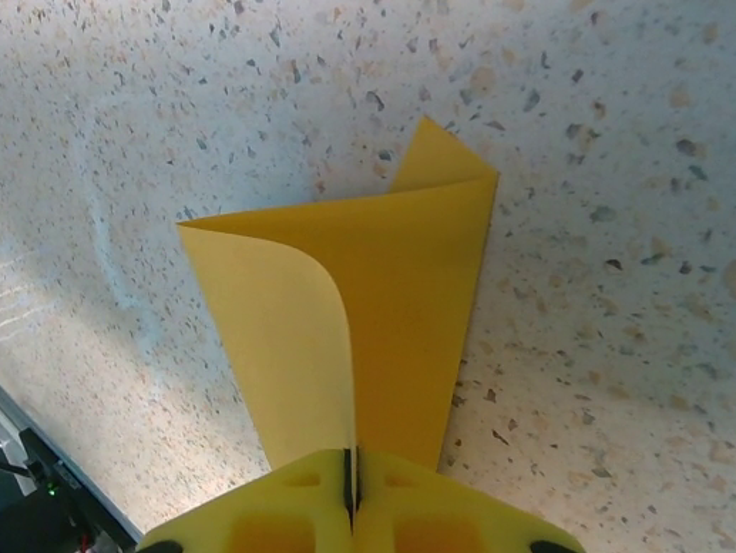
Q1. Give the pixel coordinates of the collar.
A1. I don't see the collar anywhere in the frame.

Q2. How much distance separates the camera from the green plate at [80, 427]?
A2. I can't tell, because I don't see any green plate.

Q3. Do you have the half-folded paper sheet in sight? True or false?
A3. True

